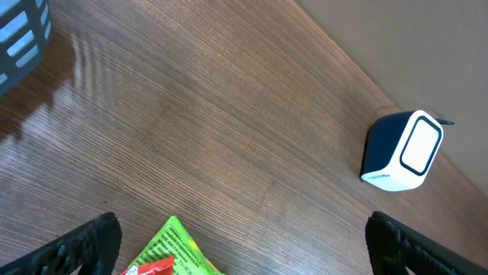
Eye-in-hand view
For a straight-on approach to the pale green packet, what lateral and vertical repositioning does the gripper need first in centimeters? Round it. Positive means right and up.
(-7, -12)
Tell me how much farther the gripper must advance to line up with the pale green packet. Give it in centimeters. Round it.
9
